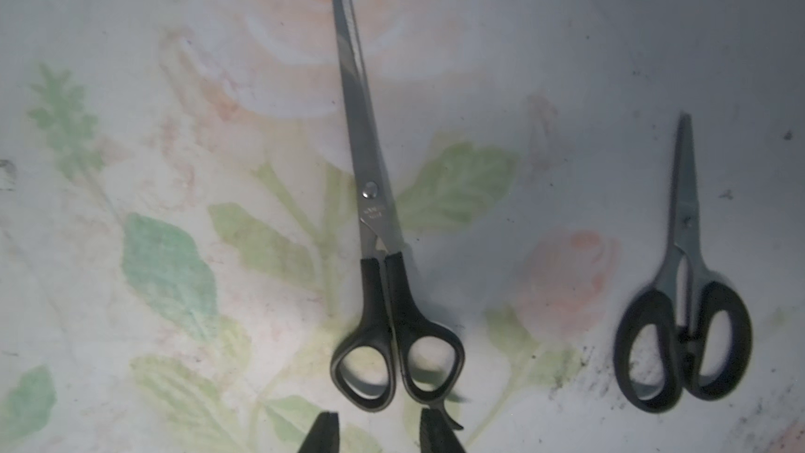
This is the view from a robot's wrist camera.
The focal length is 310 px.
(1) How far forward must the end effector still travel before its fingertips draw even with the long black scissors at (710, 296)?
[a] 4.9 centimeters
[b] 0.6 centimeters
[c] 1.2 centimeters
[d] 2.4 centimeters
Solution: [a]
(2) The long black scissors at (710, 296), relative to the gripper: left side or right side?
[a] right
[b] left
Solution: [a]
